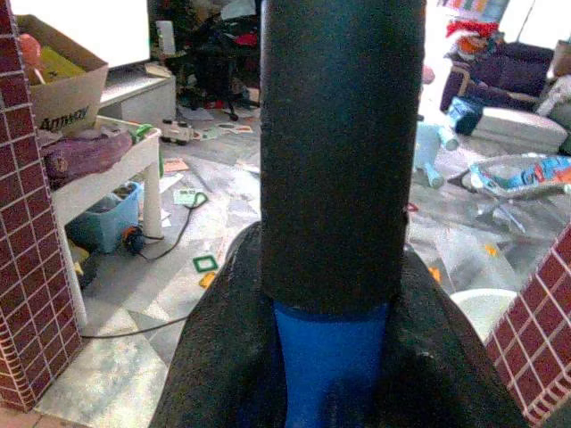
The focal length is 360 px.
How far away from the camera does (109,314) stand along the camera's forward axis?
3.181 feet

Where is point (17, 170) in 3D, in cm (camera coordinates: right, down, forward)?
(-41.5, -6.0, 55.9)

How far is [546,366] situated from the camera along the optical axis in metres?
0.517

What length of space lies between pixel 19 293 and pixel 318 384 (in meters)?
0.739

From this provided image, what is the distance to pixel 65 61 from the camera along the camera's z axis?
40.23 inches

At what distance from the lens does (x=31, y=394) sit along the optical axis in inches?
28.82

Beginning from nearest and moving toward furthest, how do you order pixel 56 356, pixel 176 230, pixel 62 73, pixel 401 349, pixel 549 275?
pixel 401 349 < pixel 549 275 < pixel 56 356 < pixel 62 73 < pixel 176 230

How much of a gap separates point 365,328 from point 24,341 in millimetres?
815

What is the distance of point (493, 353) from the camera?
65.4 cm

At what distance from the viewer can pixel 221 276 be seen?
0.076m

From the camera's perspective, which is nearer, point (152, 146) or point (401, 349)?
point (401, 349)

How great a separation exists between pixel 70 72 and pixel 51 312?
675 mm

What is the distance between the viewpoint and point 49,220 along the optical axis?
2.148 feet

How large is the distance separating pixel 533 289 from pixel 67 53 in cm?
124.8

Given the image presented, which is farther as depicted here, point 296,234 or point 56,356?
point 56,356

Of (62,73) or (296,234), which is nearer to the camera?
(296,234)

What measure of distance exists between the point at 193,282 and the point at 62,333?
391 millimetres

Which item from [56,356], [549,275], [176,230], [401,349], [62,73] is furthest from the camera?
[176,230]

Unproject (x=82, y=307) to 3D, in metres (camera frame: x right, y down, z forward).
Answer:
(-0.474, 0.228, 0.842)

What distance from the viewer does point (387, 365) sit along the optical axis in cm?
6.2

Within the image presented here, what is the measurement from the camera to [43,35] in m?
1.007

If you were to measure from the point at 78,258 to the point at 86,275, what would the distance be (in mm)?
90

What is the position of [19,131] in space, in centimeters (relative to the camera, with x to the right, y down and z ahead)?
(-40.2, -11.8, 54.5)
